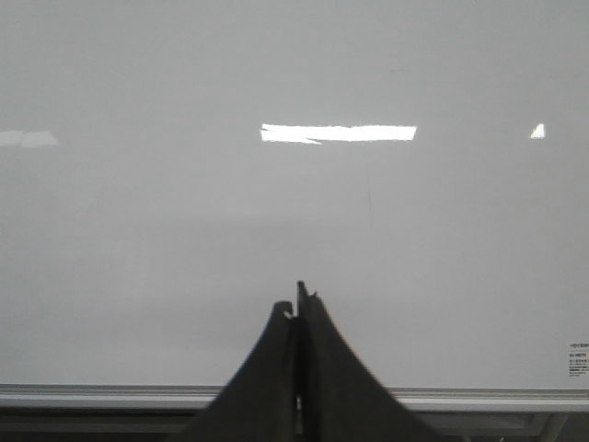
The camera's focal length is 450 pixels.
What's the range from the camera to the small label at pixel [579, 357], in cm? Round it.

37cm.

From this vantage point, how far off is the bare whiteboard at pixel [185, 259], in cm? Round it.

36cm.

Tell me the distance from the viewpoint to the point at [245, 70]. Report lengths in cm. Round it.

35cm.

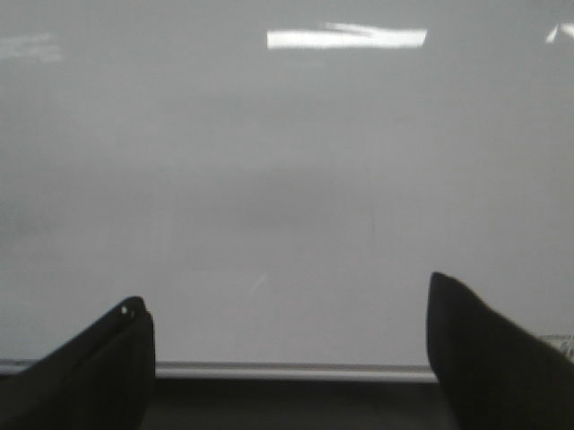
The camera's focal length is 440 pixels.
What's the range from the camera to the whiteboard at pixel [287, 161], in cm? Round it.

38cm.

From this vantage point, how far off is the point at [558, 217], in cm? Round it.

39cm.

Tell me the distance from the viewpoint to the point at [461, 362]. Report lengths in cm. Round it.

10cm.

